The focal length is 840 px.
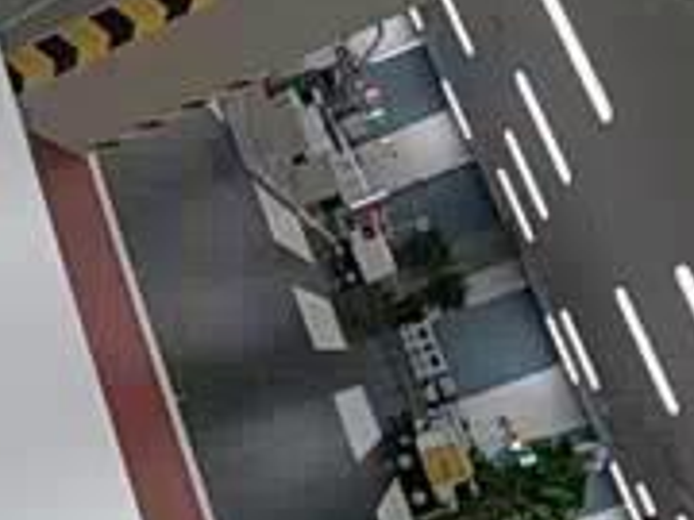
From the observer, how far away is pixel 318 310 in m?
7.827

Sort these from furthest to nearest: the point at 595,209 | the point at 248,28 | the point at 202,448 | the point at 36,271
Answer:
the point at 595,209 > the point at 202,448 > the point at 248,28 > the point at 36,271

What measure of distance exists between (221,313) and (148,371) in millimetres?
1409

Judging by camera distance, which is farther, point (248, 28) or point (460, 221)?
point (460, 221)

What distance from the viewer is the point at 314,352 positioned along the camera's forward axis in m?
6.812

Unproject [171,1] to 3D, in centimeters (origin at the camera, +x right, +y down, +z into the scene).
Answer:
(-50.7, -74.7, 234.3)

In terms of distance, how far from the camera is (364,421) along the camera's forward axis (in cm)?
788.5

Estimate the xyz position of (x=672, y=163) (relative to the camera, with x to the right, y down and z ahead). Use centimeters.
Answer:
(201.6, -61.8, 565.3)

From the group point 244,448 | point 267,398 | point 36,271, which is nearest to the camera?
point 36,271

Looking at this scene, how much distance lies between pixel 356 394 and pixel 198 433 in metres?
4.699

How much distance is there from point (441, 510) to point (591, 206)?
3.319 m

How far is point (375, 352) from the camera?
1082.7cm

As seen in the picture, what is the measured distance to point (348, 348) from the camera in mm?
8686

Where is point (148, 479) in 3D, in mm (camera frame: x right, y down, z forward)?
(-662, 729, 2732)

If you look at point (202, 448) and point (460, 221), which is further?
point (460, 221)

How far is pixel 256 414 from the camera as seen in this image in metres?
4.350

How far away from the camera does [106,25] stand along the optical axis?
2.345 metres

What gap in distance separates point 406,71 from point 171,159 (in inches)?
312.62

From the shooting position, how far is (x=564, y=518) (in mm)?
8816

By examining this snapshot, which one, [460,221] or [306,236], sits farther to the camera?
[460,221]

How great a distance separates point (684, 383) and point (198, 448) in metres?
5.616

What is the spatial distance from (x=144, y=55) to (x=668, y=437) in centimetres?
798.4

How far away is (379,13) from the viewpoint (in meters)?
2.940
